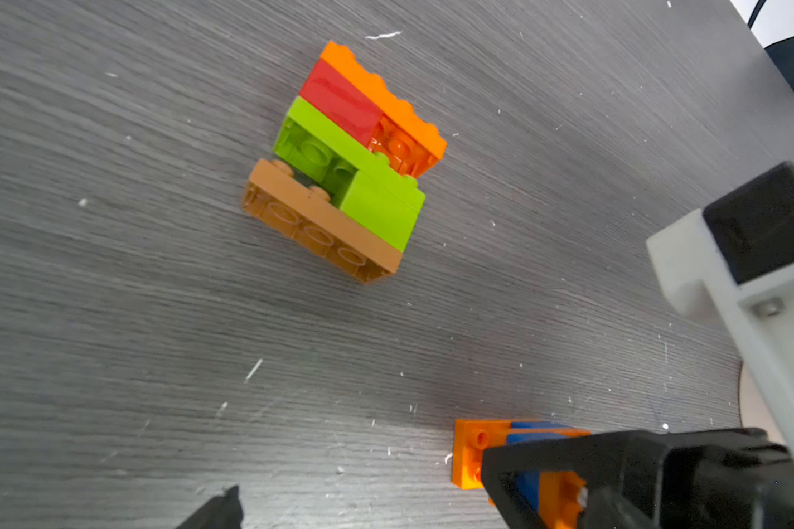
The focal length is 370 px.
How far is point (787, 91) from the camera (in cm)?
57.0
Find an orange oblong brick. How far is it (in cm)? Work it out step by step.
Pixel: (292, 206)
Opposite edges: (250, 177), (396, 270)
Apparent span = √((396 - 250)² + (270 - 177)²) = 173 px
Actual span ≈ 6.3 cm
Distance = focal length · actual span / apparent span = 370 · 6.3 / 173 = 13.5 cm
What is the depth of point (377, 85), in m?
0.160
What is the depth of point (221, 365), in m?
0.149
